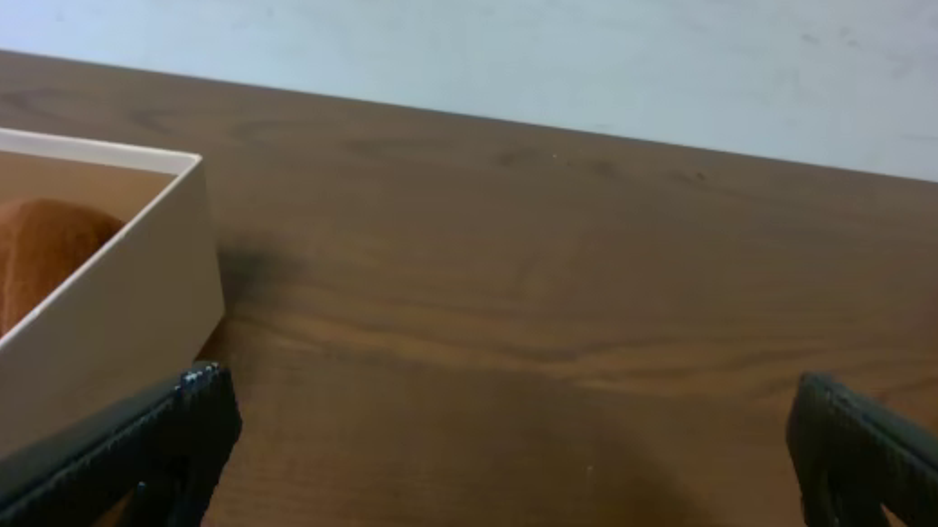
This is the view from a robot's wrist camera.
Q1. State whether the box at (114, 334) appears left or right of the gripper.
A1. left

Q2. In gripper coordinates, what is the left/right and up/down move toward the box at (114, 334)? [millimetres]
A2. left by 150; down by 69

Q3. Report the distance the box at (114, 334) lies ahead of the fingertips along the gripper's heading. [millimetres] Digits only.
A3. 109

